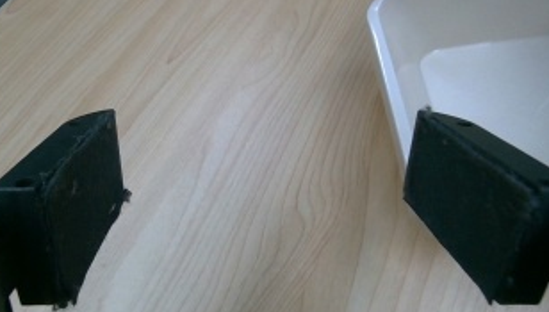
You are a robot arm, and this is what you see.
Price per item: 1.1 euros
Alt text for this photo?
A robot gripper's two dark jaws are open above a wood-grain surface beside a white container.
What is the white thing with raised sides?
A tray or open container
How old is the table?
Can't tell from the photo
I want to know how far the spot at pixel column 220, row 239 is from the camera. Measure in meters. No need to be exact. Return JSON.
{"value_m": 0.22}
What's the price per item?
The price is 1.1 euros per item.
